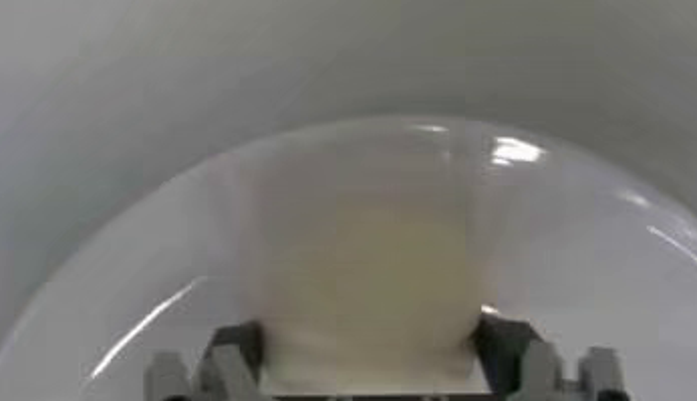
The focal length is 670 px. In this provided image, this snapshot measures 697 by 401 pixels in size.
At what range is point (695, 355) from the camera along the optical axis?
0.233 metres

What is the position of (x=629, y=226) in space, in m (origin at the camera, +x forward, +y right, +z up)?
(0.223, 0.094, -0.009)

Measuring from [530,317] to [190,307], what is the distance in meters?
0.118

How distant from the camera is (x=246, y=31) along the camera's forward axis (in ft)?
0.770

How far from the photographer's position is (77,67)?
23.3 cm

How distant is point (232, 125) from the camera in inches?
9.30

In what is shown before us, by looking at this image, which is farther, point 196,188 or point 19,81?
point 19,81

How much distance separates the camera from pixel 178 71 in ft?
0.769

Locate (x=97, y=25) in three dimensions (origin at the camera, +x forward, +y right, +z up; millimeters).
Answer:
(232, -89, 62)

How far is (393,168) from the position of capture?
0.237 m

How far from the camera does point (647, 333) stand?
0.233 metres

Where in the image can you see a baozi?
[357, 271]

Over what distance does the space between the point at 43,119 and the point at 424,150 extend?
0.135m

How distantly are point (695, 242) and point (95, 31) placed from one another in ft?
0.718

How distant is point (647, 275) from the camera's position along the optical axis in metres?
0.228

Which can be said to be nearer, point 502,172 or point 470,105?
point 502,172

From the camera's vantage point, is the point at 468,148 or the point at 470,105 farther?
the point at 470,105

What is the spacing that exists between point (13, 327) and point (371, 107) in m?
0.141
